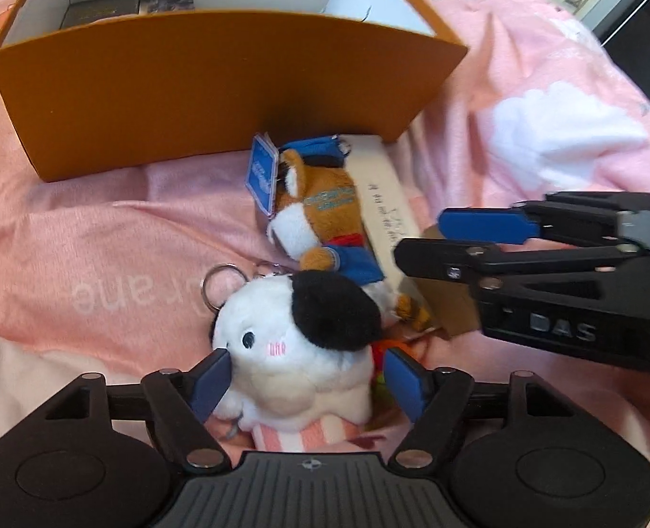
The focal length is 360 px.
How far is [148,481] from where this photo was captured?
48 millimetres

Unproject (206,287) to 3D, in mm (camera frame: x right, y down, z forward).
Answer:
(-67, 13, 193)

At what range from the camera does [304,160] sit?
19.8cm

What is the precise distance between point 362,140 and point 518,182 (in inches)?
5.27

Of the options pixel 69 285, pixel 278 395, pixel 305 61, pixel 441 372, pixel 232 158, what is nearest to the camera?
pixel 441 372

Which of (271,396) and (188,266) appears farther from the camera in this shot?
(188,266)

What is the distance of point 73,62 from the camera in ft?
0.39

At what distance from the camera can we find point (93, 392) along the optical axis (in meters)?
0.07

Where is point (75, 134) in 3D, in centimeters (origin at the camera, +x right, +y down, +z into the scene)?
(-14.5, -7.7, 16.1)

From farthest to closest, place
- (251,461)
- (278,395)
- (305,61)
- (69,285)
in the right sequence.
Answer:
(305,61) → (69,285) → (278,395) → (251,461)

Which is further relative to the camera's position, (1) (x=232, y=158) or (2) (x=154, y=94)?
(1) (x=232, y=158)

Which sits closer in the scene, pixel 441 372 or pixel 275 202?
pixel 441 372

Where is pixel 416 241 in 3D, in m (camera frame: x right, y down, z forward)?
(0.042, -0.010, 0.159)

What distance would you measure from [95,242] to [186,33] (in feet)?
0.40

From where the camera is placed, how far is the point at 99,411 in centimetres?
6.7

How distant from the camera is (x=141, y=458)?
0.177ft

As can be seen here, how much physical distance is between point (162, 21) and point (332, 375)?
17.4cm

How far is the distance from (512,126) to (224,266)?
0.24 m

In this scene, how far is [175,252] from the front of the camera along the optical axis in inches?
7.53

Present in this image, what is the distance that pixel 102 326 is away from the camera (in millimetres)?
158

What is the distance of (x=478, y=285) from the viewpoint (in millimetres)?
108

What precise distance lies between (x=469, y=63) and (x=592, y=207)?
18.3 cm

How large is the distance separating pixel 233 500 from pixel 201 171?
220mm
